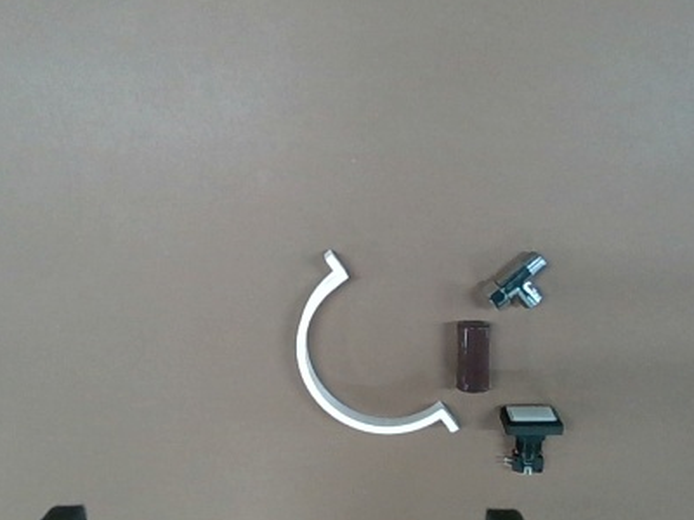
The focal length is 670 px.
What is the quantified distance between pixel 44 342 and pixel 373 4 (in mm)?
434

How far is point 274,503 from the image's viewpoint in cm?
64.7

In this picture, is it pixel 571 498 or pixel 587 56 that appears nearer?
pixel 587 56

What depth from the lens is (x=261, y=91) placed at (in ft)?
1.961

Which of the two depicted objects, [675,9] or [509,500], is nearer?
[675,9]

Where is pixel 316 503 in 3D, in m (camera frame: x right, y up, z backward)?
(-0.030, -0.239, -0.646)

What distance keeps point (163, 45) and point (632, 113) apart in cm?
41.2

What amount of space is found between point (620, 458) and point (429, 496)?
18.4 cm

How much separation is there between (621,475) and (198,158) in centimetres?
49.5

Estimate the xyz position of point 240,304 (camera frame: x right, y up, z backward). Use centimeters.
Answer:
(-9.9, -4.1, -62.2)

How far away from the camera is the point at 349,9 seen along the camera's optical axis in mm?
587

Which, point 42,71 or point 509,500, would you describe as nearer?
point 42,71

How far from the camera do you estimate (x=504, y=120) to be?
1.955 ft

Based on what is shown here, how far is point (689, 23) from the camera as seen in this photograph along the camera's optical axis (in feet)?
1.912

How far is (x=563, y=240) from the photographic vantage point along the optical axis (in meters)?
0.608

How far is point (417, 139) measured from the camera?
0.600m

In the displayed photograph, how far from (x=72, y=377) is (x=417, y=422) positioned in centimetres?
33.2

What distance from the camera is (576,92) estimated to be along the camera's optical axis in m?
0.592

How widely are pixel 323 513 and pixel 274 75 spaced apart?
16.38 inches

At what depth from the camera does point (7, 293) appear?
0.626 metres

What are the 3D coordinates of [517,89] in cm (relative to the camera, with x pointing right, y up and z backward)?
(14.7, 14.7, -59.3)
